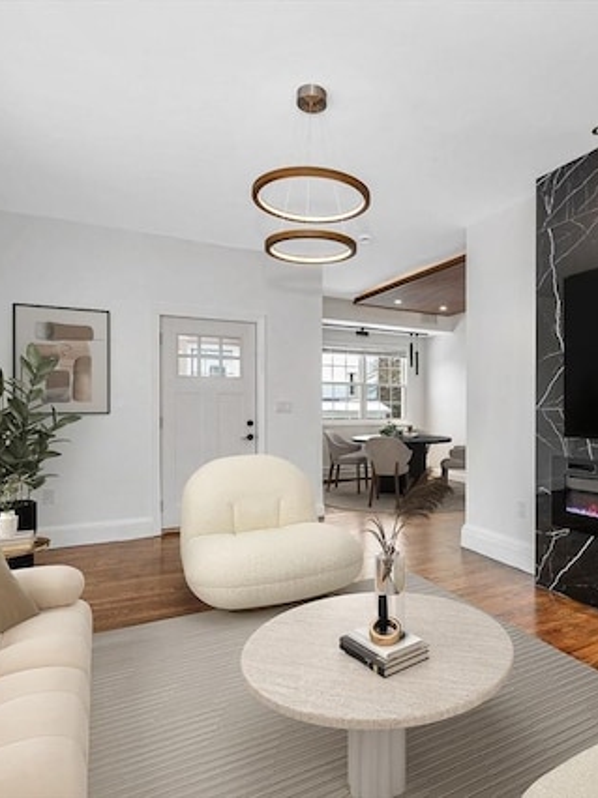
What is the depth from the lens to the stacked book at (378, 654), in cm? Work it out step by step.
Opposite edges: (339, 647), (429, 654)
True size across the line of sight: about 29.9 cm
Apparent size = sqrt((429 - 339)^2 + (654 - 647)^2) = 90 px
Focal length: about 530 px
Depth = focal length * true size / apparent size = 530 * 29.9 / 90 = 176.1 cm
